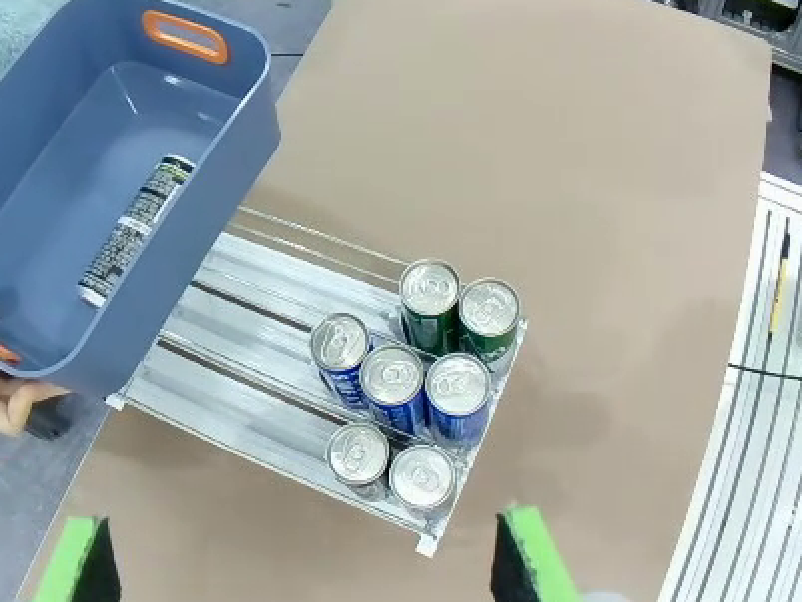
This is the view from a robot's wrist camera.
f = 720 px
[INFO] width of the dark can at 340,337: 0.041 metres
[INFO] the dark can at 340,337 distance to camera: 0.594 metres
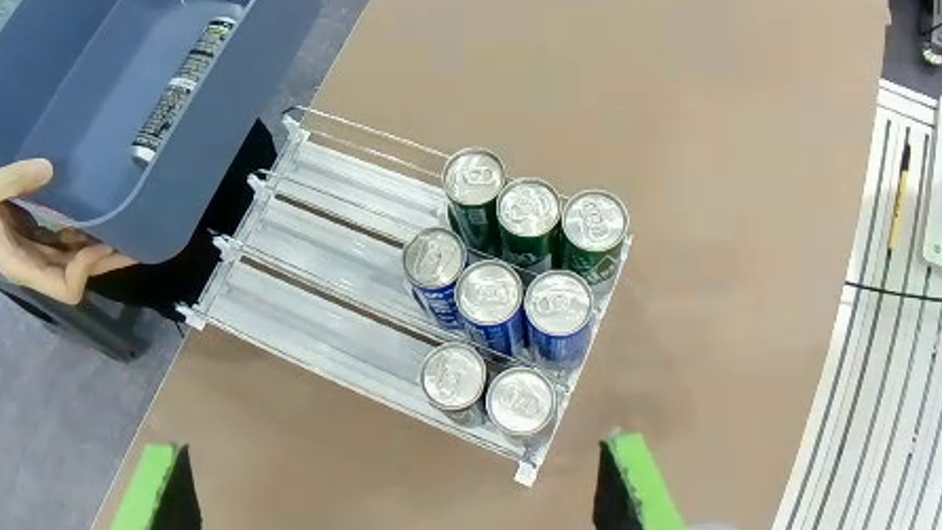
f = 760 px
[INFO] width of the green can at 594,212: 0.052 metres
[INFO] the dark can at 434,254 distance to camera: 0.593 metres
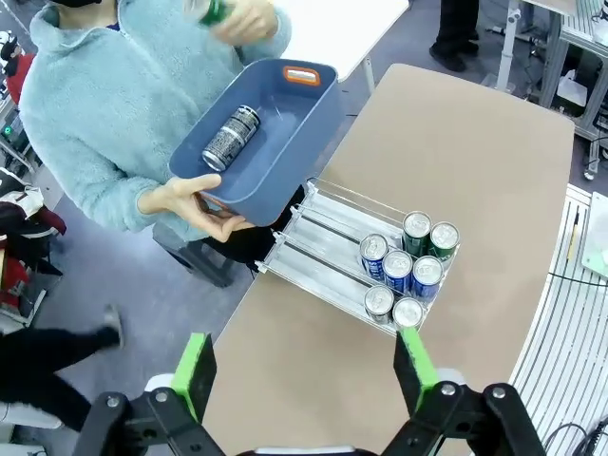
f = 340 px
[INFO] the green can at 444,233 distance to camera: 0.566 metres
